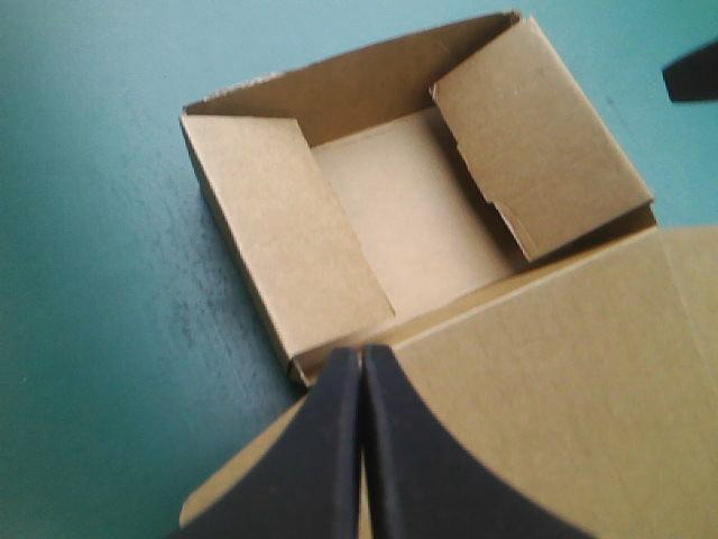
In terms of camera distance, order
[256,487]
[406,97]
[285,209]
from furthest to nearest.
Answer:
[406,97] → [285,209] → [256,487]

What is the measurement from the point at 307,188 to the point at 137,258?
154 mm

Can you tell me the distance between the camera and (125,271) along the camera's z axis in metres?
0.433

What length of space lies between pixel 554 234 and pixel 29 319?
391 millimetres

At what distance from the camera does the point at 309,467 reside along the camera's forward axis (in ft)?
0.242

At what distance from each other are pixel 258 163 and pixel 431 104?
0.223 m

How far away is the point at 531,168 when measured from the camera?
427 millimetres

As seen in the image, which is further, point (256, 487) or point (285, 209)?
point (285, 209)

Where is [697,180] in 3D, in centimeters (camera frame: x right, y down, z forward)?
(34.4, -6.2, 56.3)

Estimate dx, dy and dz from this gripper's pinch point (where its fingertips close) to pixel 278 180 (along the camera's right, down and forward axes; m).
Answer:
(-0.053, -0.074, 0.258)

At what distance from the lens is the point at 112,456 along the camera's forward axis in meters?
0.385

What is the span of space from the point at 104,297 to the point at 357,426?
1.250ft

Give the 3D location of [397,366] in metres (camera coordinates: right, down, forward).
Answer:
(0.008, 0.024, 0.106)

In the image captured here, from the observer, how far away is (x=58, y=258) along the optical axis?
0.427 metres

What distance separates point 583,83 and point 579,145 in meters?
0.225

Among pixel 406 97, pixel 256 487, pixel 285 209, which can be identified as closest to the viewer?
pixel 256 487

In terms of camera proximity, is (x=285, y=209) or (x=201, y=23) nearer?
(x=285, y=209)

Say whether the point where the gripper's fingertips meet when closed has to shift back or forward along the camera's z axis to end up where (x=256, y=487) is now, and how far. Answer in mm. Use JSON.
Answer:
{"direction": "back", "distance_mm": 50}

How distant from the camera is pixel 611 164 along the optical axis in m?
0.385

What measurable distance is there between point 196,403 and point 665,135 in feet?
1.710

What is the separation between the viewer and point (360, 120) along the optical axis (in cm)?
49.3

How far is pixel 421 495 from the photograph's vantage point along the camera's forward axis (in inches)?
2.60

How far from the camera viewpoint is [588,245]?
16.31 inches

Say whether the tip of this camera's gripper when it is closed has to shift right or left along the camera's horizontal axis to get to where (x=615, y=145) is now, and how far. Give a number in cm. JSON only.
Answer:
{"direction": "right", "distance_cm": 17.8}

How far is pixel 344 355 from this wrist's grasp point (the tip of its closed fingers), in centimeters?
1.4

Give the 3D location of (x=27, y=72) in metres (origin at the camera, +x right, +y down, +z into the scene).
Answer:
(-0.280, -0.145, 0.481)
